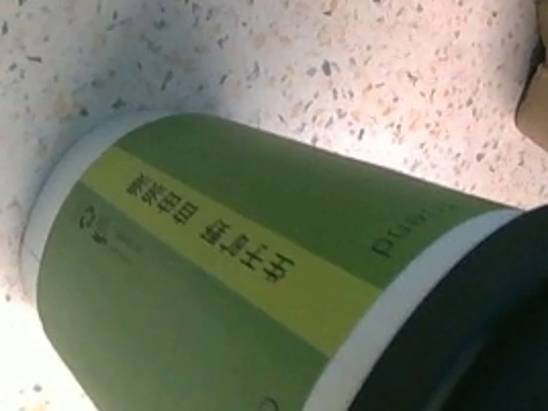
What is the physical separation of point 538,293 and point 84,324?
87 mm

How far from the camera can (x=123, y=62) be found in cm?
17.9

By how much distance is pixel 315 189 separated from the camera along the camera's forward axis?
135 mm

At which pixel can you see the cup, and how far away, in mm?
(219,322), 125 mm

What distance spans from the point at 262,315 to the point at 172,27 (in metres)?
0.089

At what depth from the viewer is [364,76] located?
0.236 metres

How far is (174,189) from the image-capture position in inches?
5.93

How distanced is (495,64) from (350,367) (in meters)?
0.203

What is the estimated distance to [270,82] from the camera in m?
0.212

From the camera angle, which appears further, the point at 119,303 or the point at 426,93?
the point at 426,93

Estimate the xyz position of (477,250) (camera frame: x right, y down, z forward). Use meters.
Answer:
(0.027, 0.006, 0.109)

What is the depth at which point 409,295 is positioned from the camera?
0.351 feet

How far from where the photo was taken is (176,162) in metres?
0.157

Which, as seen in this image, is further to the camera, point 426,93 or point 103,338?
point 426,93

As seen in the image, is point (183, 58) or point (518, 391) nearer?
point (518, 391)

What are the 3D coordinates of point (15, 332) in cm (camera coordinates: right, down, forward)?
(-5.9, 2.8, 18.8)

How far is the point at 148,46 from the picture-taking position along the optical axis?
18.2 cm

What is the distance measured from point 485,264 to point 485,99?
191 millimetres
